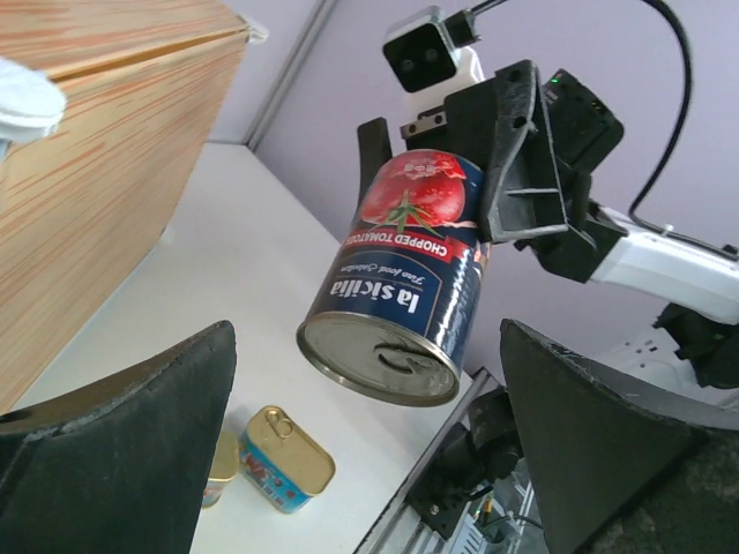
After spinning the image a full circle, would the white lid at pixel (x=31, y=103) lie right or left of centre?
A: right
B: left
B
Someone sees this photo directly on a screen. Which half, right or left, should they look at to find the gold tin at pixel (x=224, y=468)?
A: left
B: right
A
